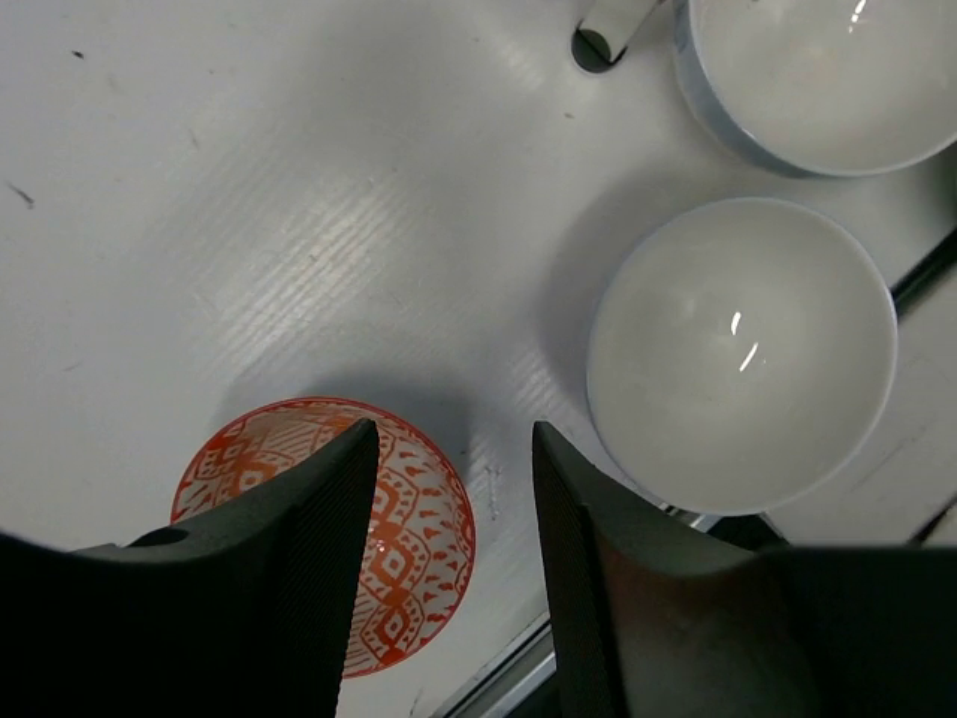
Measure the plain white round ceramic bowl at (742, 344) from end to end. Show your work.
True size ≈ 11.8 cm
Opposite edges: (668, 501), (813, 212)
Size in pixels = √((813 - 668)² + (501 - 212)²) = 323 px
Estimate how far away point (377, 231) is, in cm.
26.2
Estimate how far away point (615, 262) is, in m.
0.269
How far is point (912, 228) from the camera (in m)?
0.272
